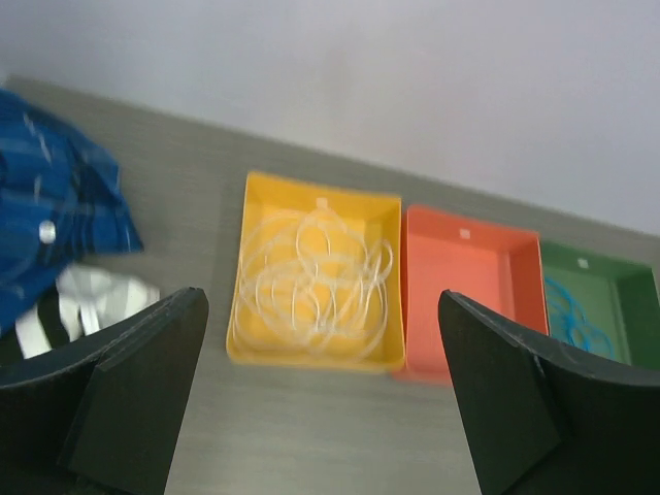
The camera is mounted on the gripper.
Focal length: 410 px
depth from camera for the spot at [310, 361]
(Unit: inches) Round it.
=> approx. 16 inches
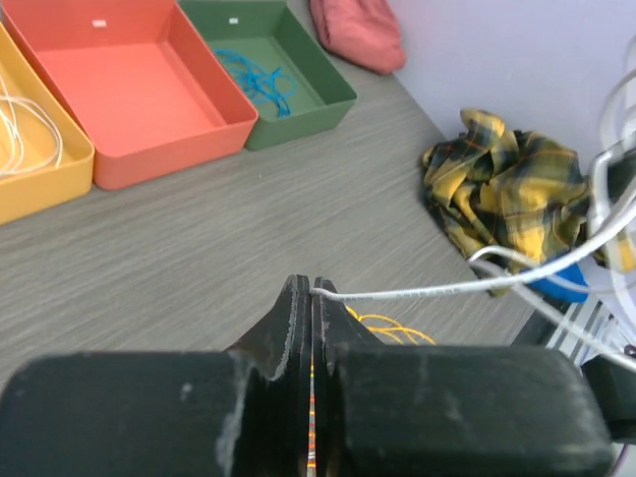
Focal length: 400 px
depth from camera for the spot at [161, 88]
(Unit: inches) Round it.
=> approx. 19 inches
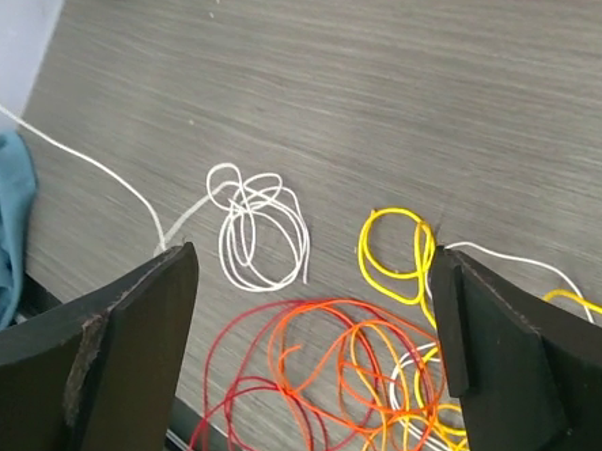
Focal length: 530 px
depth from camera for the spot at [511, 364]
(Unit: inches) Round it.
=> approx. 4 inches
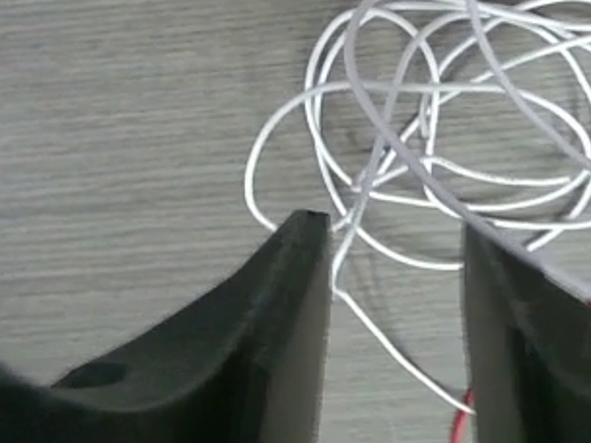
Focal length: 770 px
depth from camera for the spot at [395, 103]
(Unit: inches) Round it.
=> approx. 7 inches
